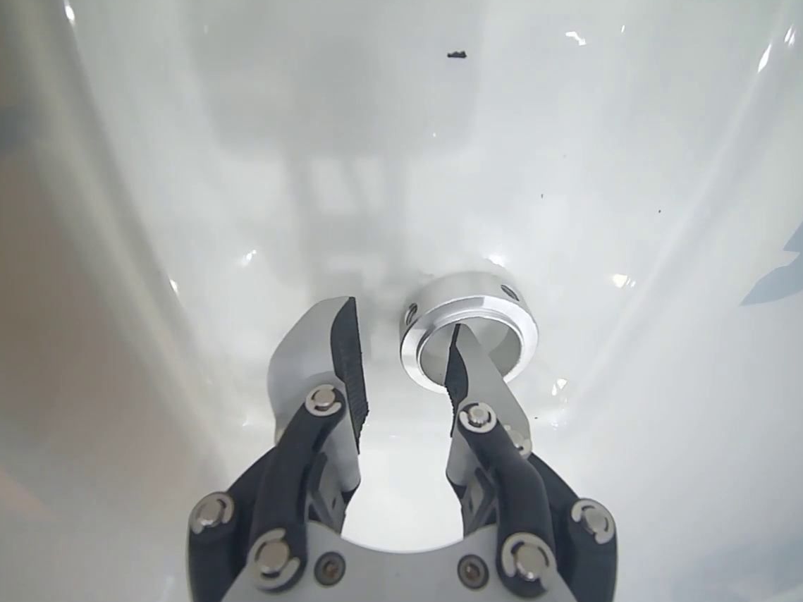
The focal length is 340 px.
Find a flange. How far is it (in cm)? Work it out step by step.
Pixel: (485, 302)
Edges: (400, 340), (532, 318)
Apparent size = √((532 − 400)² + (340 − 318)²) = 134 px
Real size ≈ 4.5 cm
Depth = focal length × real size ÷ apparent size = 340 × 4.5 ÷ 134 = 11.4 cm
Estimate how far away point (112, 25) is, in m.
0.07
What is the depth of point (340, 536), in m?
0.06
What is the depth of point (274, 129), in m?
0.09
